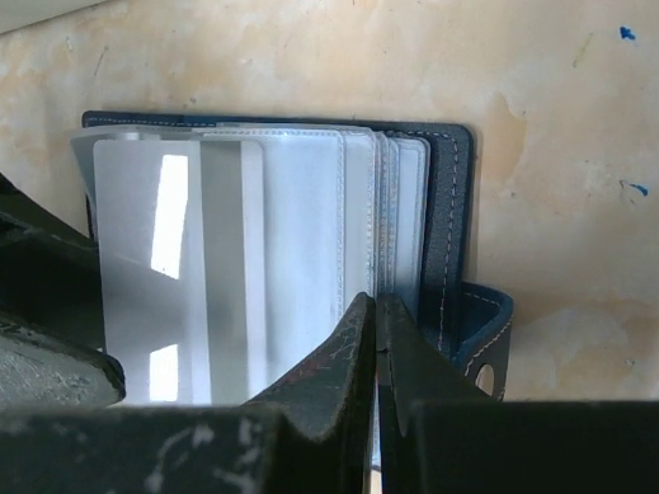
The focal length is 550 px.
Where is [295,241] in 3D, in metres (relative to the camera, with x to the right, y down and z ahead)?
(-0.009, -0.002, 0.158)

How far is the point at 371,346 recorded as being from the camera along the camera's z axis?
107 millimetres

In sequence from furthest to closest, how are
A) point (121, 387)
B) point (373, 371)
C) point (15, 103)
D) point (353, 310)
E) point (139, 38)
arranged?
point (15, 103) → point (139, 38) → point (121, 387) → point (353, 310) → point (373, 371)

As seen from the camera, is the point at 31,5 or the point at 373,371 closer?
the point at 373,371

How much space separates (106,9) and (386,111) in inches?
5.23

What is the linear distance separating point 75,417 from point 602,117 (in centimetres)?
11.9

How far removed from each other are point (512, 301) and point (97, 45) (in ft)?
0.62

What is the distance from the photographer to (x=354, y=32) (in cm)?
15.3

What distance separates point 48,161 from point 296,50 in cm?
14.7

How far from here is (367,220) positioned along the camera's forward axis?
0.15 meters

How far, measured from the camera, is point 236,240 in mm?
167

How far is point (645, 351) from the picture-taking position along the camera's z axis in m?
0.12

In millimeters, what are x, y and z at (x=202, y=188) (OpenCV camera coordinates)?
(-37, -17, 167)

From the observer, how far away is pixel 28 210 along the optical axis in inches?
7.59

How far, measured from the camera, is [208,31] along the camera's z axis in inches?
7.37

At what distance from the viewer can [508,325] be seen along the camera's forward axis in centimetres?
13.5

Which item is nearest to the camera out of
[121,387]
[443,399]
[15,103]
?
[443,399]

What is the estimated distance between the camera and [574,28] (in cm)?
11.8

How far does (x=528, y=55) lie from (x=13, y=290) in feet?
0.58

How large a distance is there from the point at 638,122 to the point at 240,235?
0.11 meters

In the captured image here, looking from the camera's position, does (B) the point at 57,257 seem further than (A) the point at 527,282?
Yes

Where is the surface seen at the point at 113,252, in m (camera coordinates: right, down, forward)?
(-0.067, 0.001, 0.183)

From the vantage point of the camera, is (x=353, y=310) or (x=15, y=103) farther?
(x=15, y=103)
